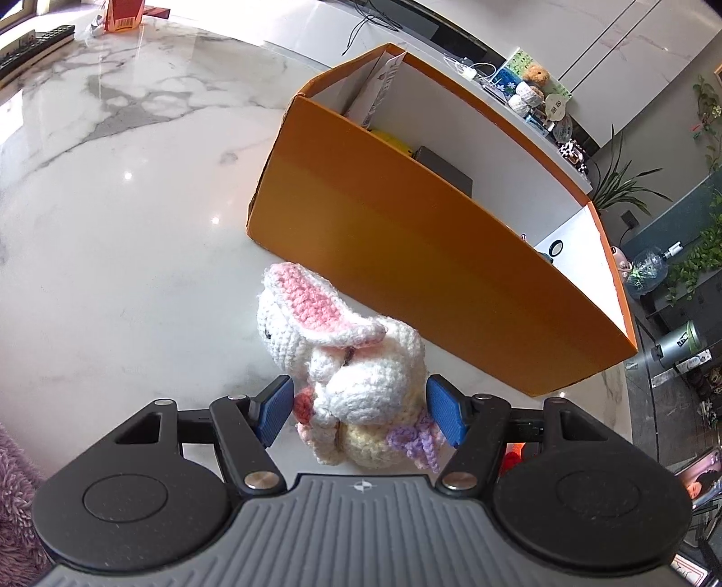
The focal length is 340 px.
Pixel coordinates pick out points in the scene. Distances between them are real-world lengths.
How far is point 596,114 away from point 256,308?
185.6 cm

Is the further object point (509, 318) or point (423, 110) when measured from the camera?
point (423, 110)

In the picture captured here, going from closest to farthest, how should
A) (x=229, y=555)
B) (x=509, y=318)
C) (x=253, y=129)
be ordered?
(x=229, y=555) → (x=509, y=318) → (x=253, y=129)

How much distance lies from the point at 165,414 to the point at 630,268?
1.889m

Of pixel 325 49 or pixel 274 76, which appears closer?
pixel 274 76

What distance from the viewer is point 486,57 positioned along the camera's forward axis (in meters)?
1.221

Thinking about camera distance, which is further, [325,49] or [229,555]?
[325,49]

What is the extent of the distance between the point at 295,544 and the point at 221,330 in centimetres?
14.4

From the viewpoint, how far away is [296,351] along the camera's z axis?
0.134 m

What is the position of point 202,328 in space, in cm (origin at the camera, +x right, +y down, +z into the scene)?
(-8.4, 1.3, 16.6)

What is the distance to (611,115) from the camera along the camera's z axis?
3.790ft

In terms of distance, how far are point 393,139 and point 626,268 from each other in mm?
1642

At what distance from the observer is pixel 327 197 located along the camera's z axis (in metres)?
0.162

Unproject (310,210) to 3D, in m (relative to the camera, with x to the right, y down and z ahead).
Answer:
(-0.027, -0.048, 0.171)

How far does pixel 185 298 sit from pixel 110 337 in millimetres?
48

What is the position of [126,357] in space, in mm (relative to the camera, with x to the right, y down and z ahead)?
(-118, 28, 138)

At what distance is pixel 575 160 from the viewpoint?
1.297m

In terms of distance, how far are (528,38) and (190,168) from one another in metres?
1.635

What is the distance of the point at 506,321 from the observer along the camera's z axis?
193 millimetres

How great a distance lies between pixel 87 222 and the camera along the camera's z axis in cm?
15.4

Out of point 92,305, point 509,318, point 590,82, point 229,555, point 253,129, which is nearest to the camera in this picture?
point 229,555

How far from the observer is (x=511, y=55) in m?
1.133

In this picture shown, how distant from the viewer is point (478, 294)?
183mm
